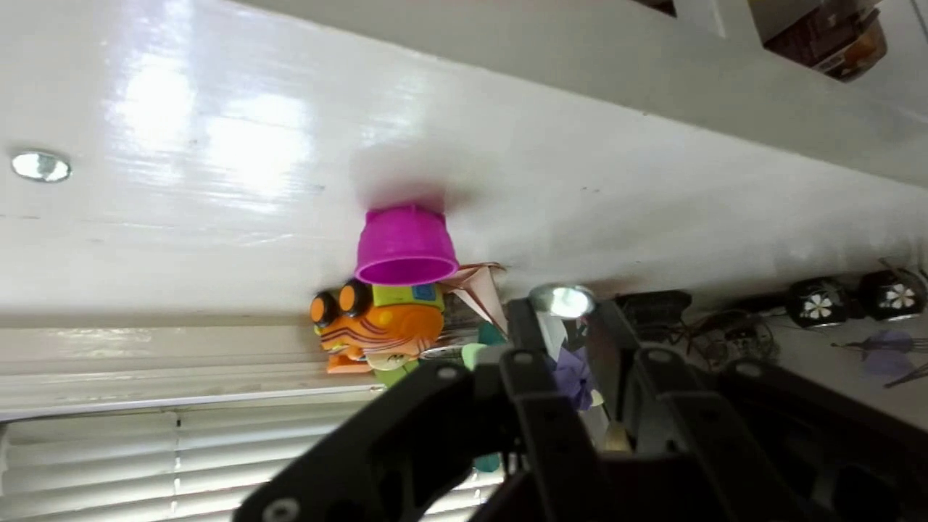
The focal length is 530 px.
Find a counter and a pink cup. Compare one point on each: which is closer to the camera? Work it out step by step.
Counter: at (181, 240), depth ≈ 31.0 cm
Pink cup: at (406, 240), depth ≈ 28.0 cm
Compare the depths: 28.0 < 31.0
Closer to the camera: pink cup
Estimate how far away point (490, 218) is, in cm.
33.0
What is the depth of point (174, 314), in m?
0.465
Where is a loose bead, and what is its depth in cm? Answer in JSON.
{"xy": [40, 167], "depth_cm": 21.3}
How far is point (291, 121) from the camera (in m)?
0.205
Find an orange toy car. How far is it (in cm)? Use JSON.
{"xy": [395, 327], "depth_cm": 41.9}
